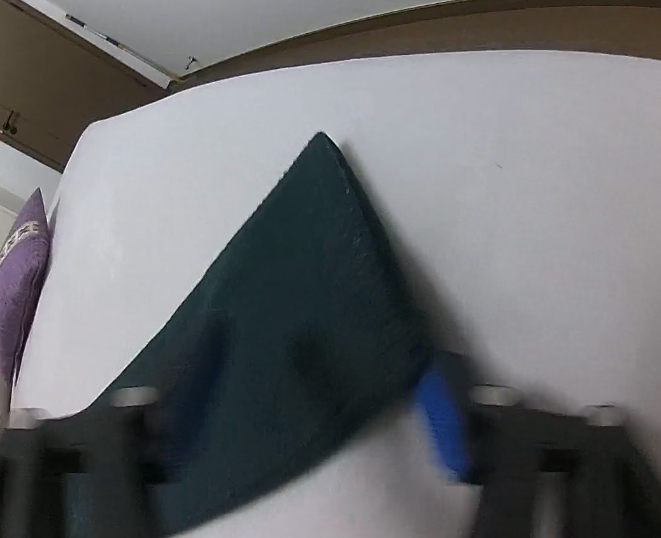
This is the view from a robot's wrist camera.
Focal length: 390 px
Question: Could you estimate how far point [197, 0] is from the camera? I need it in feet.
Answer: It's roughly 4.7 feet from the lens.

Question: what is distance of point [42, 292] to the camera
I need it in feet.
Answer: Somewhere near 2.5 feet.

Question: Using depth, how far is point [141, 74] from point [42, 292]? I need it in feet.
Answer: 8.2 feet or so.

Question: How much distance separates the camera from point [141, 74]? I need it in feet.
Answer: That's 8.3 feet.

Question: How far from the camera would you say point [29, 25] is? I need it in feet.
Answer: It's roughly 5.8 feet from the lens.

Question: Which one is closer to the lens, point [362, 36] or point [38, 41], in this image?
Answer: That would be point [362, 36].

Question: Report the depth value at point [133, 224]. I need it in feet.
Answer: About 1.2 feet.

